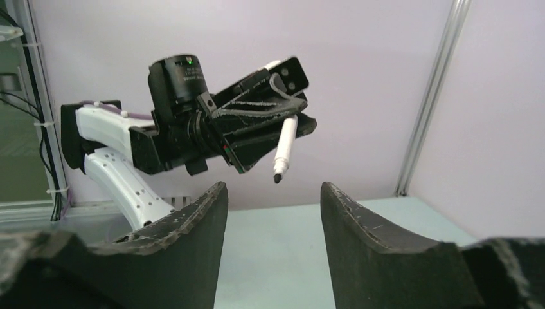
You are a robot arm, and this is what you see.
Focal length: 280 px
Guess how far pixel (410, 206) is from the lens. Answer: About 0.868 meters from the camera.
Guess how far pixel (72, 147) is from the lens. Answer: About 0.472 meters from the camera.
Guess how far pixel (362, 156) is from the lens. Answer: About 0.899 meters from the camera.
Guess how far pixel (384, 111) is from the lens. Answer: About 0.854 meters from the camera.
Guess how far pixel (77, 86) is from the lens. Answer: About 0.596 meters from the camera.
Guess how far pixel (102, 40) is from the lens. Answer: About 0.577 meters from the camera.
